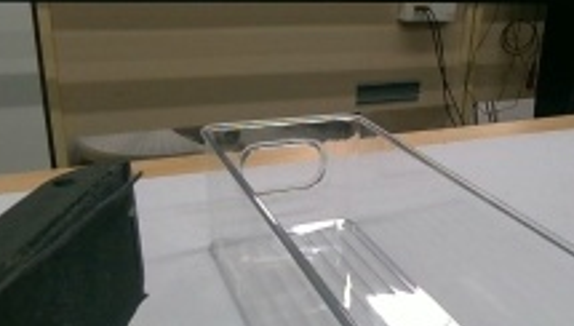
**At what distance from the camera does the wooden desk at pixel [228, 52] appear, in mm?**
~1523mm

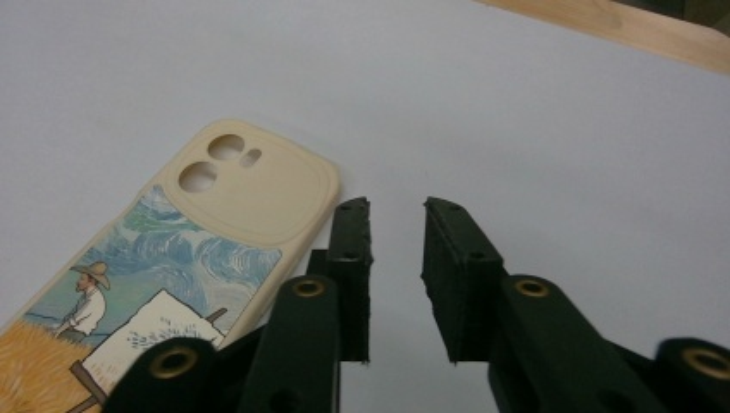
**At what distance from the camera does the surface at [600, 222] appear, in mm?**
~189mm

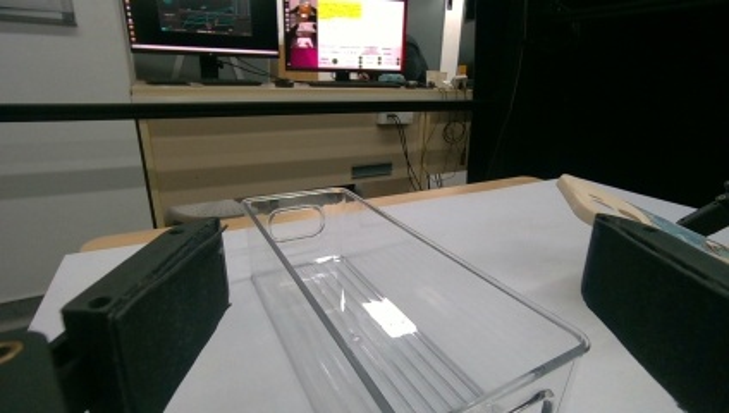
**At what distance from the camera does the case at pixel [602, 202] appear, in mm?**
~293mm

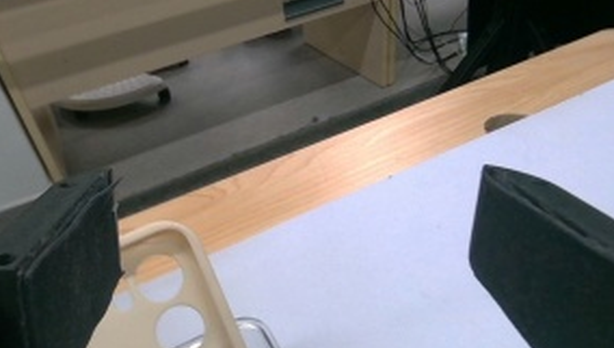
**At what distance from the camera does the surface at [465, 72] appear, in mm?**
~1471mm

